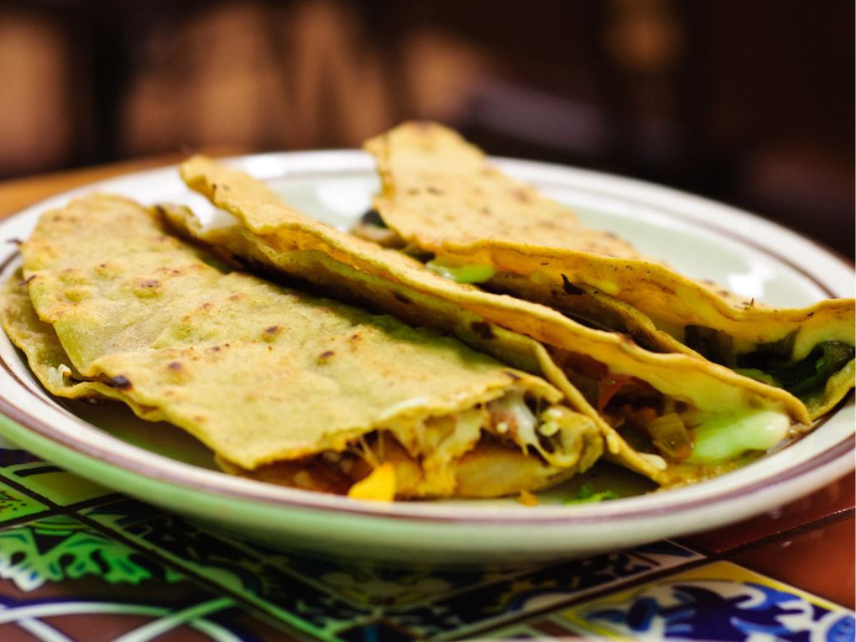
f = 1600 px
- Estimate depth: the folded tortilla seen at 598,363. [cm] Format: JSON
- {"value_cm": 44.1}
